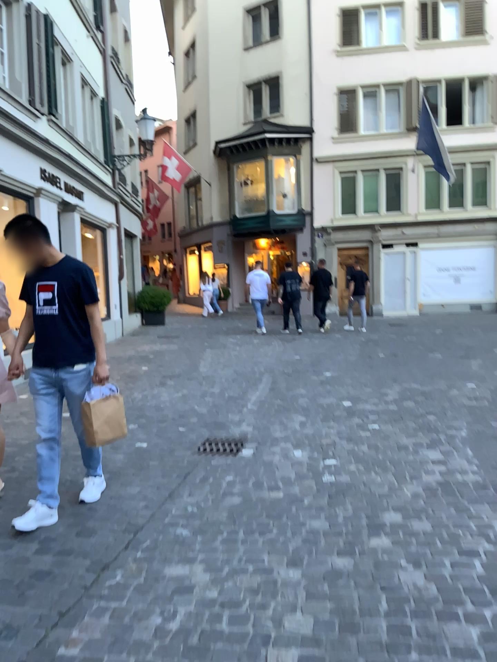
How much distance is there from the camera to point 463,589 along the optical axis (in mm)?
2260

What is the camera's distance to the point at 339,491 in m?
3.37

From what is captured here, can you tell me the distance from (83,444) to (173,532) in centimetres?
73

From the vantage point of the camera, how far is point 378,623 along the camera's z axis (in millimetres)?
2041

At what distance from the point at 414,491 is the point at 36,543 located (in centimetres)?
212

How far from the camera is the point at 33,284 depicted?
3170 mm

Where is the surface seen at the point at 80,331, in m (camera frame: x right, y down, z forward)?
(-0.95, 0.04, 3.16)

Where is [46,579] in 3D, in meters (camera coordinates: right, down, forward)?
(-0.90, 1.14, 2.48)

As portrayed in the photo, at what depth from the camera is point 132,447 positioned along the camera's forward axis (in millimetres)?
4465

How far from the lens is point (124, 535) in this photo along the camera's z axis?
2914 mm

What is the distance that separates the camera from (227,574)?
2.47 metres

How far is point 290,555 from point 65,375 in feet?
5.23

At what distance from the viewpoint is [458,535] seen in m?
2.73

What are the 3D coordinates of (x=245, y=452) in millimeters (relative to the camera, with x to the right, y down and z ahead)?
(-12, 1001, 4301)

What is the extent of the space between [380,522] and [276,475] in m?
0.95

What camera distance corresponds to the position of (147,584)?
243 centimetres
